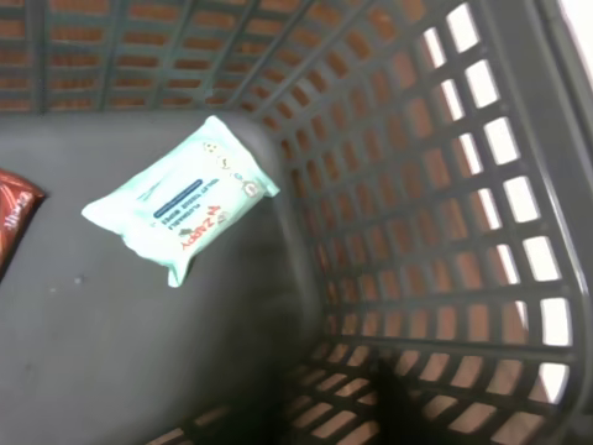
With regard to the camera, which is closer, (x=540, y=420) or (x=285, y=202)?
(x=540, y=420)

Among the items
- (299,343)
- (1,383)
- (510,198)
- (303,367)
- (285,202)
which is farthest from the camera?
(285,202)

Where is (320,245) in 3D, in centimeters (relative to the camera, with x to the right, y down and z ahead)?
(2.2, 2.0, 35.4)

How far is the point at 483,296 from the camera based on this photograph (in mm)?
240

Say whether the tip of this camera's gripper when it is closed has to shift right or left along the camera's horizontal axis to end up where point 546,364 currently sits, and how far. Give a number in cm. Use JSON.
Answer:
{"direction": "right", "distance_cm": 12.6}

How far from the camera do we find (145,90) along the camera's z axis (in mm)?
295

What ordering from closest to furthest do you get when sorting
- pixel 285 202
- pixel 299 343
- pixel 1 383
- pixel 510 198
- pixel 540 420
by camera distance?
pixel 540 420
pixel 510 198
pixel 1 383
pixel 299 343
pixel 285 202

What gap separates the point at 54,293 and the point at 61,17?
166 mm

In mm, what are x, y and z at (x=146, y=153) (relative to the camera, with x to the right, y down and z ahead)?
(-116, -54, 321)

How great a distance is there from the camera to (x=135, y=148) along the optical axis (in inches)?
12.50

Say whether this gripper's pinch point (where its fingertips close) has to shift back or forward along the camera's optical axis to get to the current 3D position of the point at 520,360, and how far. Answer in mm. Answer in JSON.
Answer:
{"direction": "forward", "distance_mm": 117}

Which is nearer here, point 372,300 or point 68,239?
point 68,239

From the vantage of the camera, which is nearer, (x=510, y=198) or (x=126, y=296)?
(x=510, y=198)

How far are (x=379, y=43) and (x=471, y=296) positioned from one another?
0.580 feet

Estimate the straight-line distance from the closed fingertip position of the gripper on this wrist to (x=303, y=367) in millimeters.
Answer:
239

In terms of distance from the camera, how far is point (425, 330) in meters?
0.27

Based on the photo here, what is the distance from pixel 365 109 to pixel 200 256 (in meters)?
0.17

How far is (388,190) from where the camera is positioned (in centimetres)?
29.0

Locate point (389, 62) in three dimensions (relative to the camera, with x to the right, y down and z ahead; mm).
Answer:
(63, -108, 266)

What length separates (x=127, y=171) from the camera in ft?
1.02

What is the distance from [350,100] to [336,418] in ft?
0.71

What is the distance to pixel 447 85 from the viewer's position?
0.24 meters

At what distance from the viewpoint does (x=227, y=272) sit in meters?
0.33

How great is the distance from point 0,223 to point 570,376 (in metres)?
0.33

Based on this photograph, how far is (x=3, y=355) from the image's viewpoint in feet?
0.82

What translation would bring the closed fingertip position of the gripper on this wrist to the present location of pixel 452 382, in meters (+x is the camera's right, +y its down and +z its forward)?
(0.084, 0.058, 0.129)

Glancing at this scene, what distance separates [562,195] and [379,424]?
6.04 inches
